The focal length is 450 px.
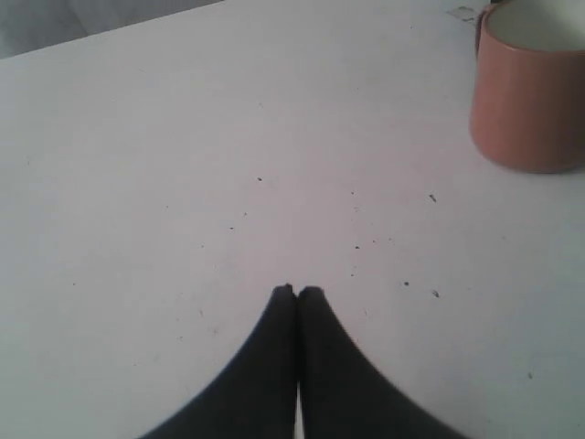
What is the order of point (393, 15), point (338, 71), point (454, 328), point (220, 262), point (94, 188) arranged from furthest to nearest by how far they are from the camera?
point (393, 15) → point (338, 71) → point (94, 188) → point (220, 262) → point (454, 328)

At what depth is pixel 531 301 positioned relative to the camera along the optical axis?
23.5cm

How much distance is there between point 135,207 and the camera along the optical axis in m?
0.361

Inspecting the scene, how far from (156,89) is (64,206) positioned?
0.188 m

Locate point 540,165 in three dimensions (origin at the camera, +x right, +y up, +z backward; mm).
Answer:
(159, 22, -289)

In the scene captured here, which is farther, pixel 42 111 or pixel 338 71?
pixel 42 111

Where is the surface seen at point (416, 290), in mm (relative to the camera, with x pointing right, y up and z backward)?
(70, -51, -254)

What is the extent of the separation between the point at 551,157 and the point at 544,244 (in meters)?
0.060

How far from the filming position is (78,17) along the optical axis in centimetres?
74.0

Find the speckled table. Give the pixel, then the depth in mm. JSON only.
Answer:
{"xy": [137, 183], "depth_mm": 385}

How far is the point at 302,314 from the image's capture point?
98 mm

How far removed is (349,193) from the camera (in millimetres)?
322

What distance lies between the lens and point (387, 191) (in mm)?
315

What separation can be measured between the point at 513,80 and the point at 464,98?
0.119 meters

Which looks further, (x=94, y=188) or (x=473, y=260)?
(x=94, y=188)

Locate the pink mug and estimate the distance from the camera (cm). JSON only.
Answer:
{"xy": [530, 91], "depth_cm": 25.5}

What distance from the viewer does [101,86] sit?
548mm

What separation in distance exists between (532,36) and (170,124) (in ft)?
1.037

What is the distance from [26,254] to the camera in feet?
1.138
